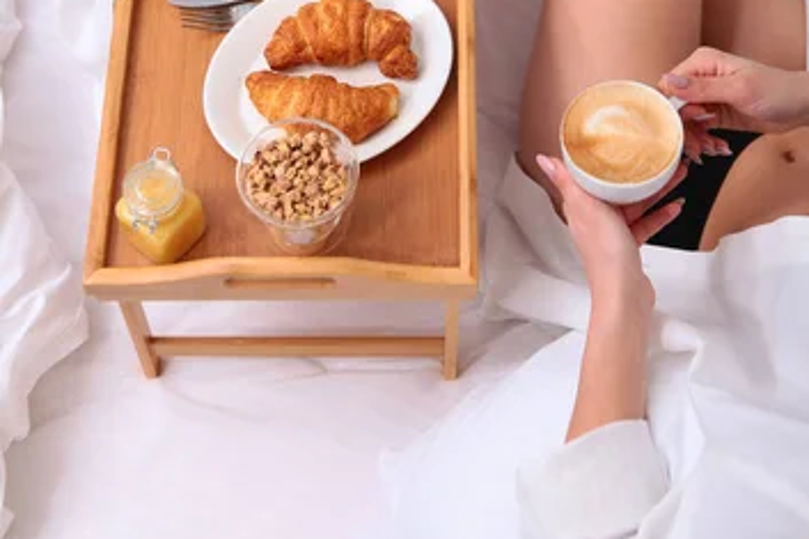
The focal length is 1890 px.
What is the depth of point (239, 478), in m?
1.63
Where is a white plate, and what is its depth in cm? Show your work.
Location: (262, 28)
Opposite edges: (205, 83), (450, 35)
Size in pixels = √((450 - 205)² + (83 - 35)²) = 250 px
Physical size ≈ 21.0 cm
Depth = focal length · physical size / size in pixels = 1890 · 21.0 / 250 = 158.8 cm
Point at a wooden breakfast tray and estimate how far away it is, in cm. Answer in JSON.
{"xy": [393, 184], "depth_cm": 154.9}
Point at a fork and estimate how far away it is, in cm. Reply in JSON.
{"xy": [239, 10], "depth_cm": 162.2}
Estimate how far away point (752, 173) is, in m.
1.63
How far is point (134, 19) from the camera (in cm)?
162.1
